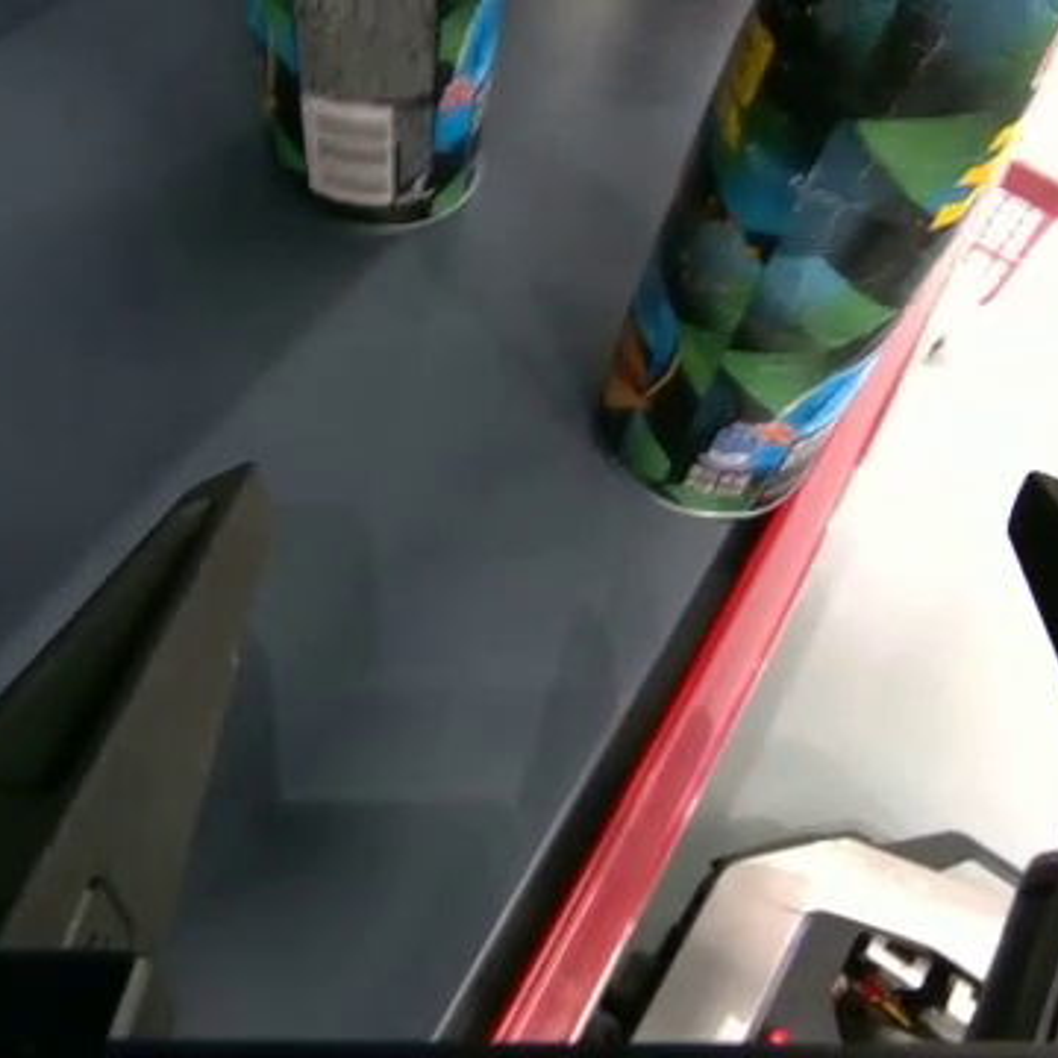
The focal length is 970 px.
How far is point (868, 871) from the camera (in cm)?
97.7
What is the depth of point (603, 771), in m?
0.24
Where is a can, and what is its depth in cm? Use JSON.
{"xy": [874, 92], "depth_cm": 15.7}
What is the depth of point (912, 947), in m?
0.97
